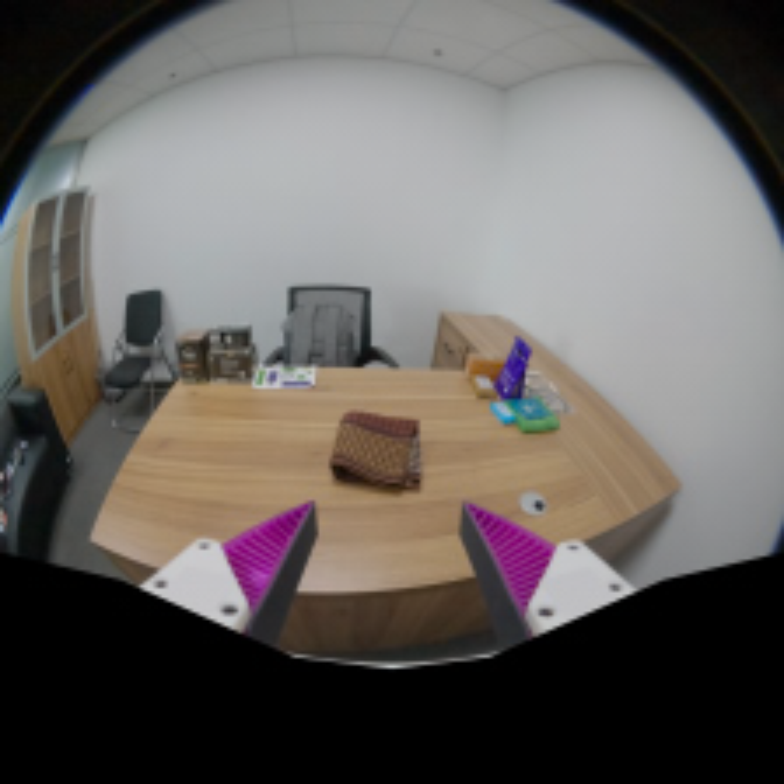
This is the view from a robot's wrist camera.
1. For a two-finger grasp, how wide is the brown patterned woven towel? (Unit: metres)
Around 0.179 m.
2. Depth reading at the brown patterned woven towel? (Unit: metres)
Around 0.624 m.
